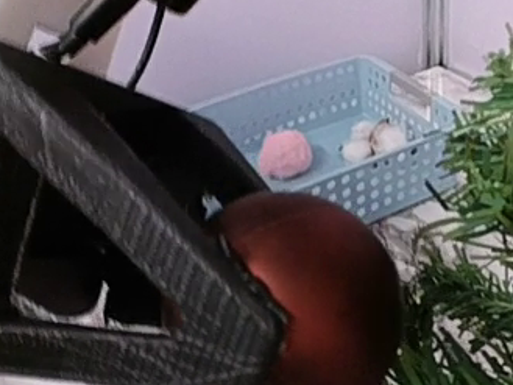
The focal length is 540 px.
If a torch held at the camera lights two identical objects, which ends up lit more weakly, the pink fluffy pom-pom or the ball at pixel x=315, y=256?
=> the pink fluffy pom-pom
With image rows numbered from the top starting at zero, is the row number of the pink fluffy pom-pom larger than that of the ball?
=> no
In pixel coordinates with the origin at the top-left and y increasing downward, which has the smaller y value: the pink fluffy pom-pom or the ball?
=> the pink fluffy pom-pom
